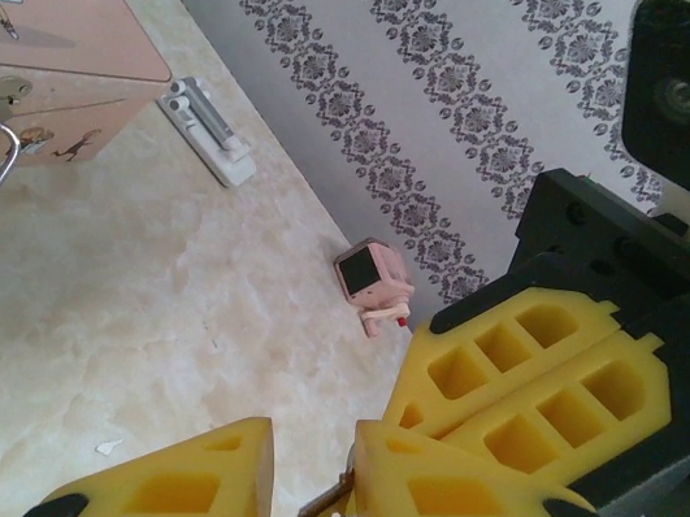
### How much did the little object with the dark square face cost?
The photo can't show what it cost, so I can't tell.

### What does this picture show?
A yellow-fingered gripper is over a pale marbled surface with a pink box, a white and grey object and a small pink item near a patterned wall.

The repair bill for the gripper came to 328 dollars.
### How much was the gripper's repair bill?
328 dollars

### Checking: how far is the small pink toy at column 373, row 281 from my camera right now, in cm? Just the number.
54.5

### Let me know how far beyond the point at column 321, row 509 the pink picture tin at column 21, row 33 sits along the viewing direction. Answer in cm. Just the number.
12.4

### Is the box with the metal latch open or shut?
Shut

